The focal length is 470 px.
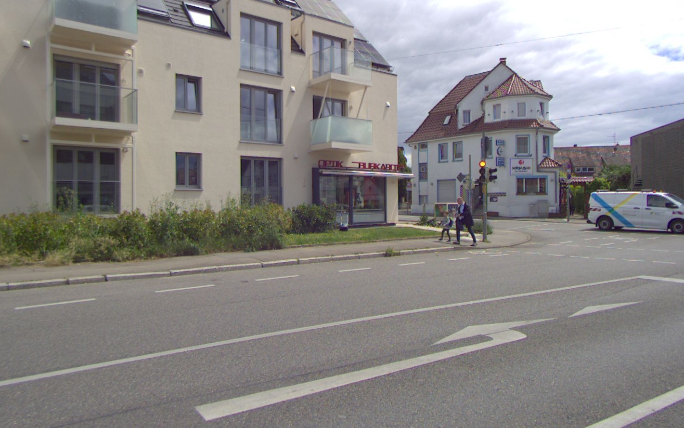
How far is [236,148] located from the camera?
59.8 ft

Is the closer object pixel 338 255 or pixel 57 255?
pixel 57 255

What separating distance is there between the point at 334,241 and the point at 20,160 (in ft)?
32.5

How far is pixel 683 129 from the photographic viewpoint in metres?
40.4

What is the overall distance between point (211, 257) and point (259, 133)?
9094 millimetres

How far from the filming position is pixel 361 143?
67.5 feet

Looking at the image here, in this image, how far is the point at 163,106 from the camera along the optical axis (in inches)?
644

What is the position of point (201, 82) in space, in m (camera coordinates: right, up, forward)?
(-5.30, 4.76, 17.27)

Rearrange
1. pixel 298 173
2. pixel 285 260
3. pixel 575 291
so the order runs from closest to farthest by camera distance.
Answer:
pixel 575 291, pixel 285 260, pixel 298 173

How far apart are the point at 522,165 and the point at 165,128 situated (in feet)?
109

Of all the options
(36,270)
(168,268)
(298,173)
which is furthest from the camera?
(298,173)

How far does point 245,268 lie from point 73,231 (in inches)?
162

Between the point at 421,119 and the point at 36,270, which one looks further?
the point at 421,119

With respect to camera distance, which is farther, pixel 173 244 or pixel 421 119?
pixel 421 119

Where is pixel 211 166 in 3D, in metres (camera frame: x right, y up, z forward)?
(-4.97, 1.74, 17.60)

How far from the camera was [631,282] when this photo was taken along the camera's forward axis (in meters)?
9.26

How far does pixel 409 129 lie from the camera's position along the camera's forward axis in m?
49.8

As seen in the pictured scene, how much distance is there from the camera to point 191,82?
17585mm

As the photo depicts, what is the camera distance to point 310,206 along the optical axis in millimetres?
18708

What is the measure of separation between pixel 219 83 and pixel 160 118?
277cm

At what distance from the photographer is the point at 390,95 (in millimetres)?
23859

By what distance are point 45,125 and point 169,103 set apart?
4277 millimetres

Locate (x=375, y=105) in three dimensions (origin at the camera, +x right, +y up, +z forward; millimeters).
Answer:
(1612, 5115, 23229)
